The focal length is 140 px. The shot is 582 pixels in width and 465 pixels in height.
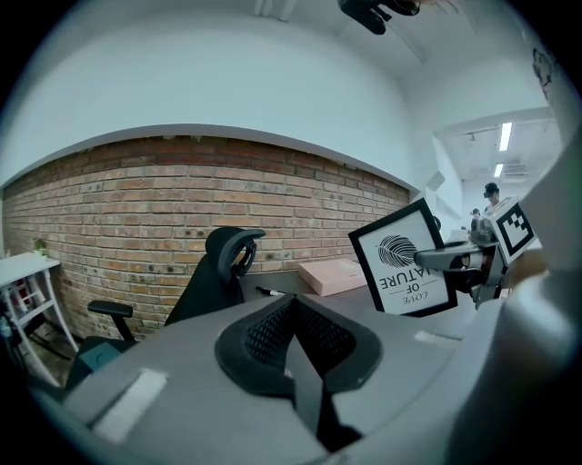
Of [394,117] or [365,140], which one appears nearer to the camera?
[365,140]

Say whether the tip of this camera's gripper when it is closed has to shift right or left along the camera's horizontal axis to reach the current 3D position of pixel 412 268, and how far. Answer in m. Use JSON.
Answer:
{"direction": "right", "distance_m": 0.199}

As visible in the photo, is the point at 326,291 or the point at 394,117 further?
the point at 394,117

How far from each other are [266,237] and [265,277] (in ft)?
0.64

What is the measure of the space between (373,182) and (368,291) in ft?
2.74

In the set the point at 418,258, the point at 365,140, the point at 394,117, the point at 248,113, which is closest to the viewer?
the point at 418,258

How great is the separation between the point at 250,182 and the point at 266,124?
0.27m

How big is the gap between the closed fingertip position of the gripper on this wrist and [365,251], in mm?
180

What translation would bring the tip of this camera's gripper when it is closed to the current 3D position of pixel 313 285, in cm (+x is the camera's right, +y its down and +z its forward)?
(7.7, 17.5, 42.1)

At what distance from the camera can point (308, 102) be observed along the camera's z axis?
557 mm

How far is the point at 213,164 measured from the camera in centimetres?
55.0

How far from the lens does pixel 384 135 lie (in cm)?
80.9

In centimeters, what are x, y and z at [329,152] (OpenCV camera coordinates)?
(19.6, -40.9, 65.4)

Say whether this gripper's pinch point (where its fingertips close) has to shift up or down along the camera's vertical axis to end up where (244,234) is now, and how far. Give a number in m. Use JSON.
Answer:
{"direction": "up", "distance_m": 0.042}

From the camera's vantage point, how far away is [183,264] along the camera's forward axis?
1.731 feet

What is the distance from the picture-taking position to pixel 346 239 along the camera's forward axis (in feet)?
2.88

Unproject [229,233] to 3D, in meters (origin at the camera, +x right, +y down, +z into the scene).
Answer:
(-0.139, 0.010, 0.287)

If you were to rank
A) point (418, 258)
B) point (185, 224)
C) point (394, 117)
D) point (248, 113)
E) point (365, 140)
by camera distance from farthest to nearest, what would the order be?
1. point (394, 117)
2. point (365, 140)
3. point (185, 224)
4. point (248, 113)
5. point (418, 258)

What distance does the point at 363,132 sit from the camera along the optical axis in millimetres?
715

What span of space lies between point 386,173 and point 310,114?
0.68m

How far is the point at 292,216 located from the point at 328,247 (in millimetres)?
305

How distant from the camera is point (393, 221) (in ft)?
0.69

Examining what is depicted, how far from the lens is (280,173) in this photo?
2.215ft

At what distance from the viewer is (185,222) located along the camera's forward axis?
1.719ft

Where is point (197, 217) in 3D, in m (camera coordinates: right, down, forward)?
(-0.425, -0.054, 0.545)

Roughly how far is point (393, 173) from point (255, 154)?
0.98m

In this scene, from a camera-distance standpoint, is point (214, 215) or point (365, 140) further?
point (365, 140)
